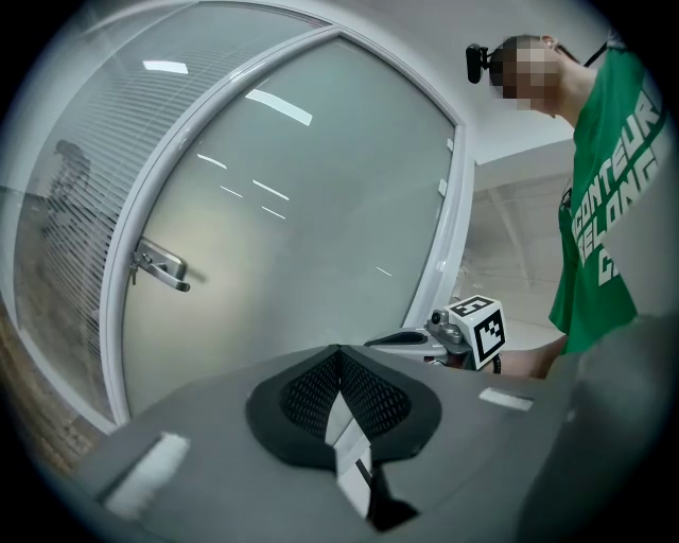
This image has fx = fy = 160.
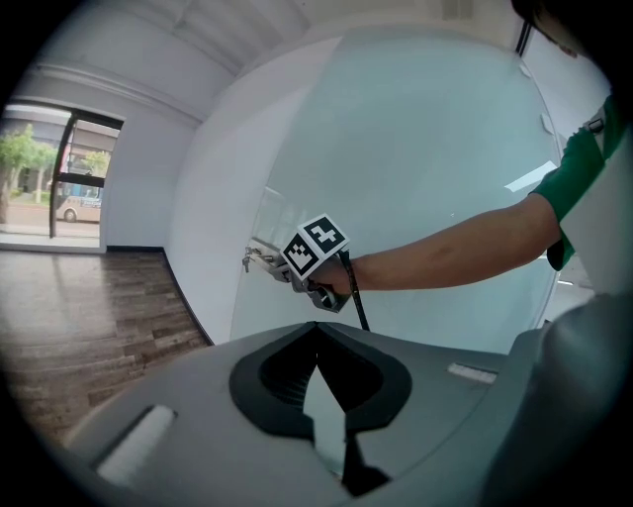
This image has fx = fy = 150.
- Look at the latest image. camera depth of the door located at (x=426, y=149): 11 inches
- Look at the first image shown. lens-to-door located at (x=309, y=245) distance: 17 inches
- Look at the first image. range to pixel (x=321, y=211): 18 inches
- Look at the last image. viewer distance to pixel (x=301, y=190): 18 inches
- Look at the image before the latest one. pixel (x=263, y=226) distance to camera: 16 inches
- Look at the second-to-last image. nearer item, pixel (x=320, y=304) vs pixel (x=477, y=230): pixel (x=320, y=304)
